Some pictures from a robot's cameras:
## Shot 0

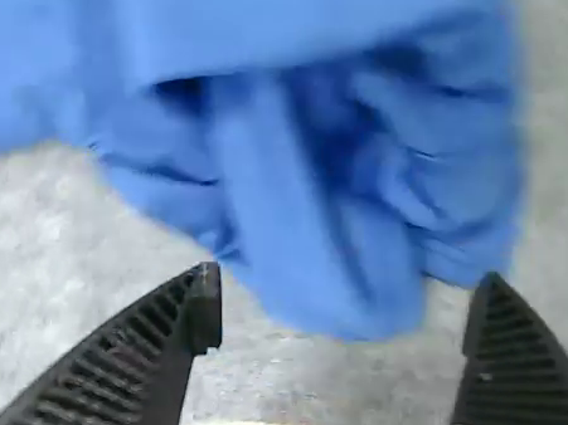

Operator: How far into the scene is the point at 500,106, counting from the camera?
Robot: 24.7 cm.
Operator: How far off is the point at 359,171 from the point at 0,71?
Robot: 16.4 cm.
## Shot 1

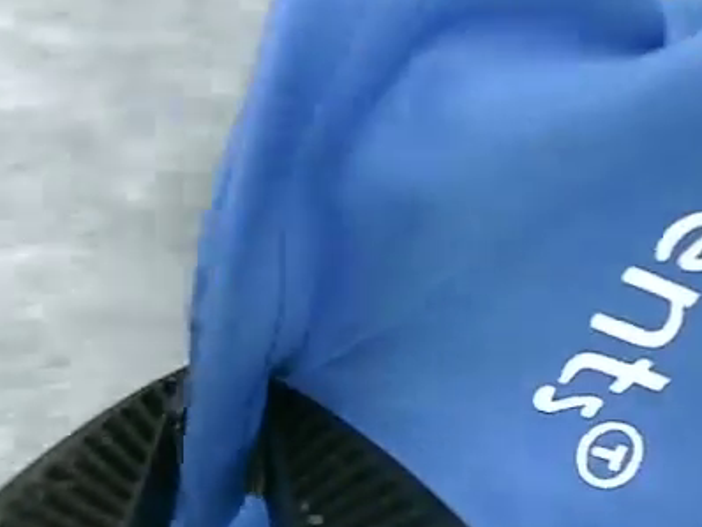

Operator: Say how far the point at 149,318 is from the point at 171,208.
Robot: 2.1 cm.
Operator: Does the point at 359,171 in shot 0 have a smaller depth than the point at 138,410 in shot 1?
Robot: No.
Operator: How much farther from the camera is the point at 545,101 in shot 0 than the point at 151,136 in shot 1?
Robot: 14.1 cm.
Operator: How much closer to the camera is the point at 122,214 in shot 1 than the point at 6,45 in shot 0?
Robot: 12.0 cm.
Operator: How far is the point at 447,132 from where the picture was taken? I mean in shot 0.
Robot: 24.1 cm.
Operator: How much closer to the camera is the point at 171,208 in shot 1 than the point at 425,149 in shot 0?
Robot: 12.1 cm.
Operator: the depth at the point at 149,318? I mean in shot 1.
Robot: 12.8 cm.
